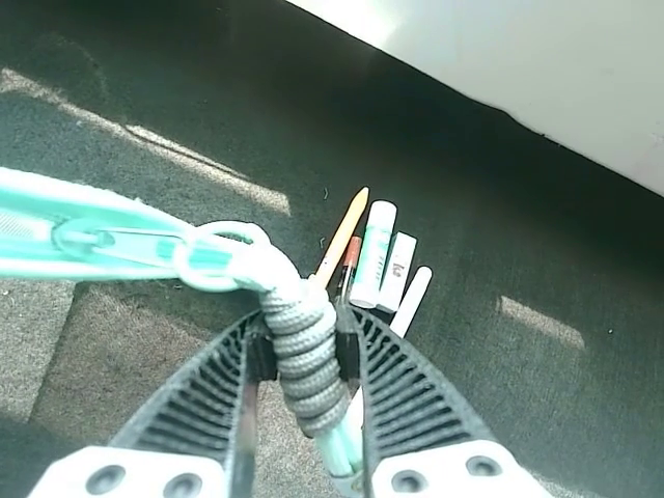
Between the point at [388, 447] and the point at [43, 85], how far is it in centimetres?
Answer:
39.3cm
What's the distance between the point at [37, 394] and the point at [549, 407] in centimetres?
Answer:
36.2cm
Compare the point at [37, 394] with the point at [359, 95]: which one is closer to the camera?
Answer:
the point at [37, 394]
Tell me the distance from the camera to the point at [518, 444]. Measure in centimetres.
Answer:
35.5cm
